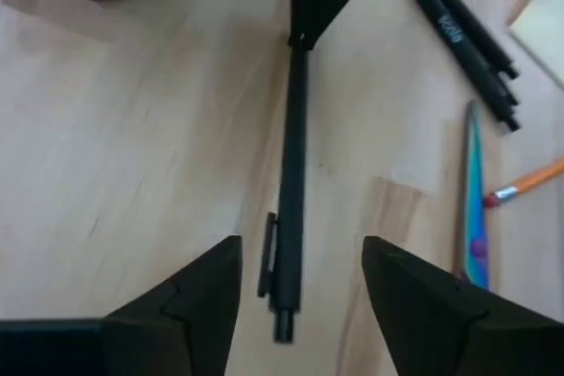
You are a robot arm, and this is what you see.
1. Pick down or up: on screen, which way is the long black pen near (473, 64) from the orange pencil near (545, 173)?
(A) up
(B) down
(A) up
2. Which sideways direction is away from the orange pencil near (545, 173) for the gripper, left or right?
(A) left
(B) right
(A) left
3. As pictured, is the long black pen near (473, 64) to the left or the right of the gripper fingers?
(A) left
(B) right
(B) right
